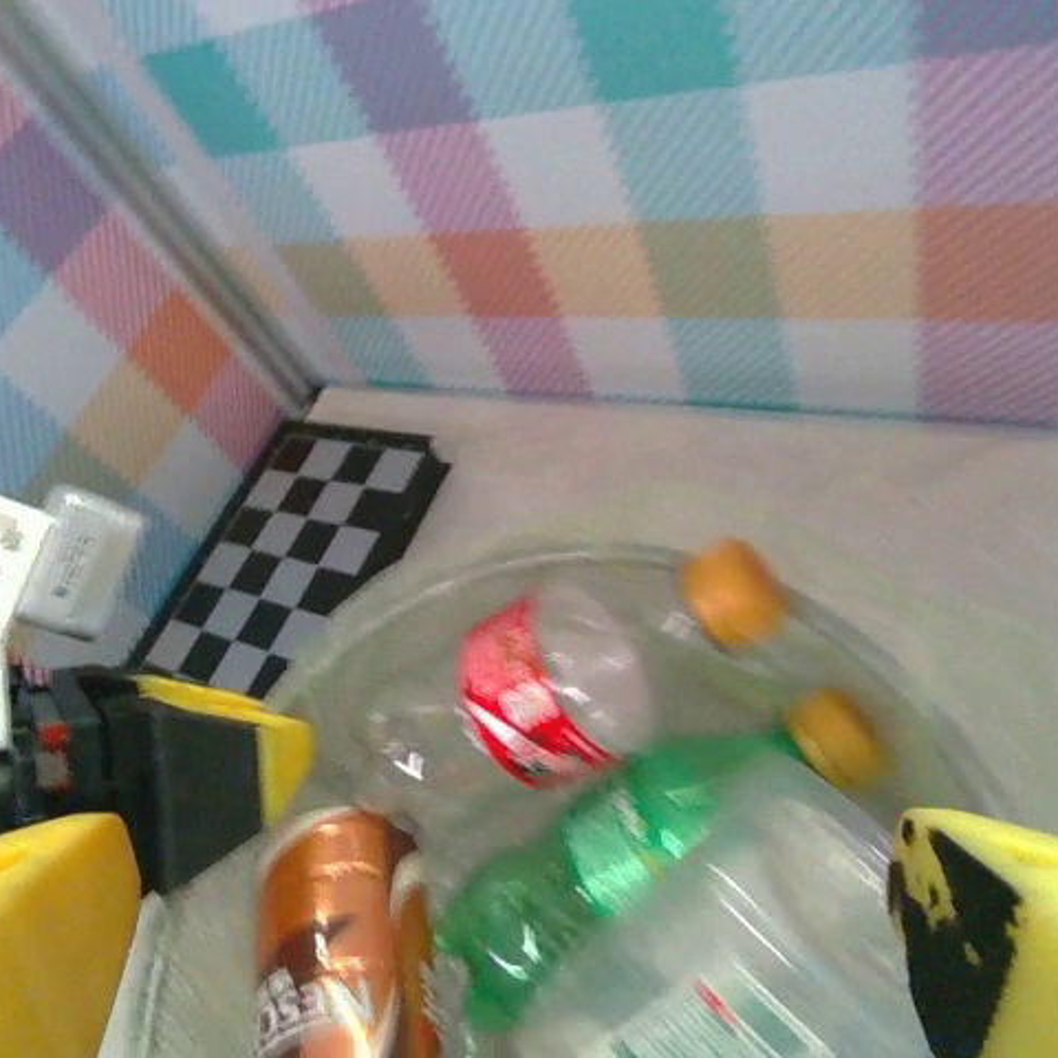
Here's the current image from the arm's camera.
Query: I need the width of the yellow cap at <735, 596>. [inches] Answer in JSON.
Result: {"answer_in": 1.0}
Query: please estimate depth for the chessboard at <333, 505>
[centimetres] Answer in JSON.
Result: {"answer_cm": 73.1}
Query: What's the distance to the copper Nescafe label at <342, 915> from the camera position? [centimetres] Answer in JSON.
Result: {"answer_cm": 27.1}
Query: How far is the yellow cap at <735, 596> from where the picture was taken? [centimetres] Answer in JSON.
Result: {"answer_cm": 24.8}
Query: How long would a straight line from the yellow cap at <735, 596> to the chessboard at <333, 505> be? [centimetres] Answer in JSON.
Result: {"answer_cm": 52.7}
